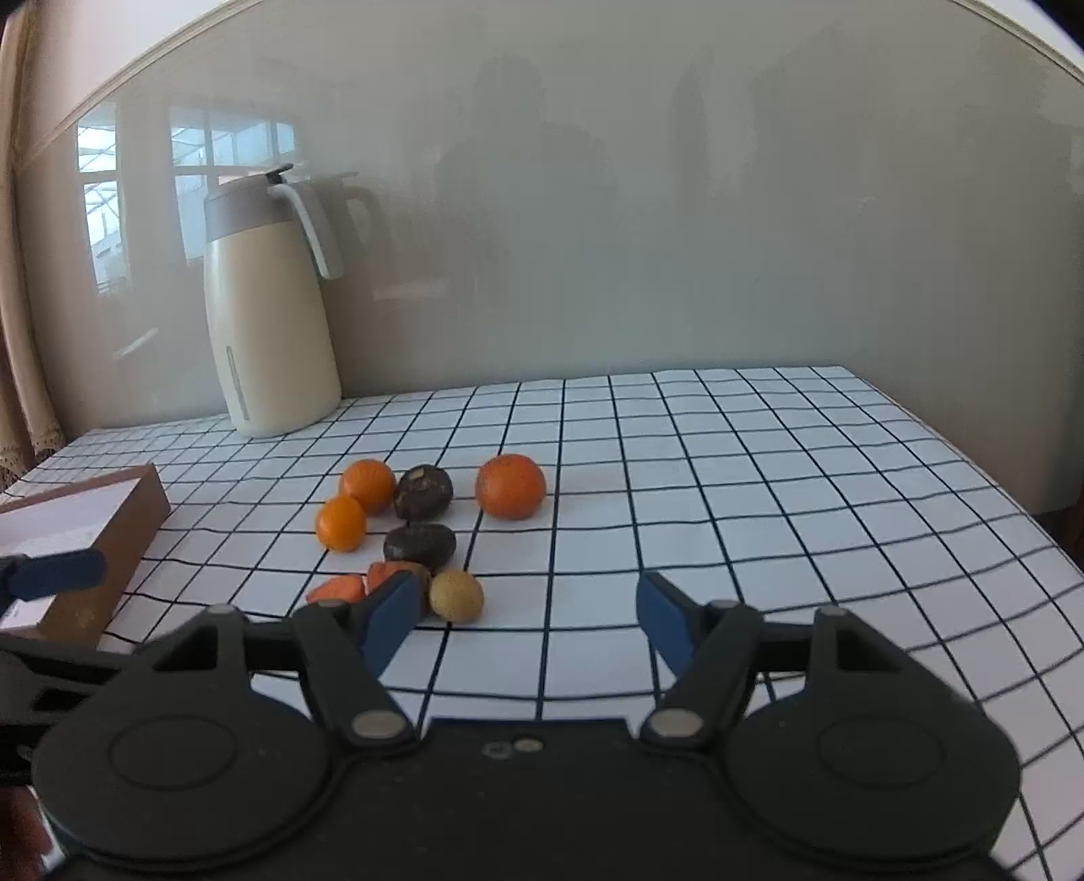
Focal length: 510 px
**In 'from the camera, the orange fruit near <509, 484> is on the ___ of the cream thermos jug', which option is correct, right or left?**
right

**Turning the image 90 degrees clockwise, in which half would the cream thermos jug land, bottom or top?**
top

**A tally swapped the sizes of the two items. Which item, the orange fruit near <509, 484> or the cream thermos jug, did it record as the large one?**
the orange fruit

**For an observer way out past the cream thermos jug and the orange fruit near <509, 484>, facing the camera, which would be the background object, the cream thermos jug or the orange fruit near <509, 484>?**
the orange fruit

